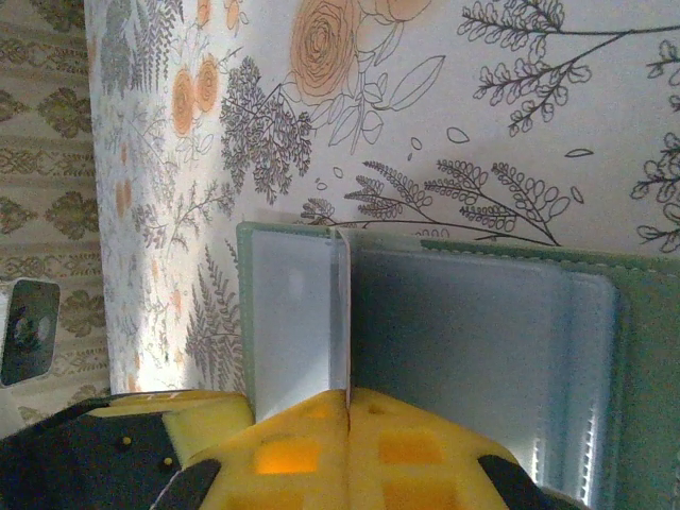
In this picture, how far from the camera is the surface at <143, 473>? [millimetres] Depth: 153 mm.
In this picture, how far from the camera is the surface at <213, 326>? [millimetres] Depth: 240 mm.
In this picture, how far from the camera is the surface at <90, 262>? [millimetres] Depth: 602 mm.
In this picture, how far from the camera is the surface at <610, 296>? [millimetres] Depth: 74 mm.
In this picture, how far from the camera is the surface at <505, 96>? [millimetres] Depth: 91 mm.
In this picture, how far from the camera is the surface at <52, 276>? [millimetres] Depth: 574 mm.
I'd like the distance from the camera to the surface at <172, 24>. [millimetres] Approximately 260 mm.
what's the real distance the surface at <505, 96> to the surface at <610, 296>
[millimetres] approx 47 mm
